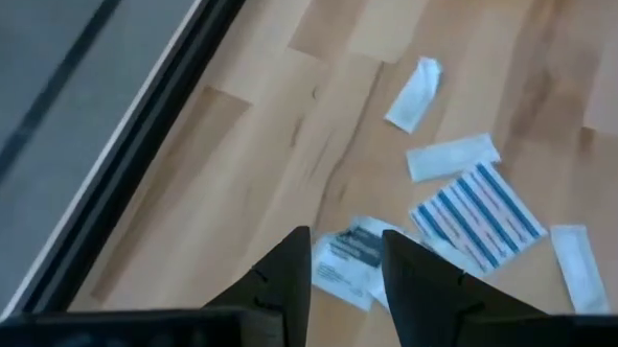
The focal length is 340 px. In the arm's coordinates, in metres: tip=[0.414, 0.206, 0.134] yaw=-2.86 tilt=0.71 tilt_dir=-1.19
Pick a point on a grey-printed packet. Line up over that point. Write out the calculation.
Grey-printed packet: at (346, 258)
Going straight down, the gripper lands at: (351, 276)
Gap right in the image ≈ -0.003 m
Gap up in the image ≈ 0.011 m
Image right, in the arm's axes = (cos(yaw), sin(yaw)) = (cos(-2.86), sin(-2.86)) = (-0.961, -0.278)
Image up, in the arm's axes = (-sin(yaw), cos(yaw)) = (0.278, -0.961)
Move = gap right × image right + gap up × image up = -0.003 × (-0.961, -0.278) + 0.011 × (0.278, -0.961) = (0.006, -0.010) m
Target = tip + move = (0.414, 0.206) + (0.006, -0.010) = (0.420, 0.196) m
Length of the move = √(0.006² + (-0.010)²) = 0.012 m
Lined up before the move (within 0.02 m)? 0.012 < 0.02, so yes
